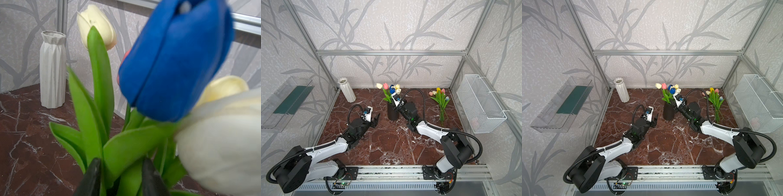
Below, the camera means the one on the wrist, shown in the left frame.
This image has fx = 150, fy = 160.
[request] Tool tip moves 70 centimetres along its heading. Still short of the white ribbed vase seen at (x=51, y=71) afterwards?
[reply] No
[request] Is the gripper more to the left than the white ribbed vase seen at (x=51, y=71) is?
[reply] No
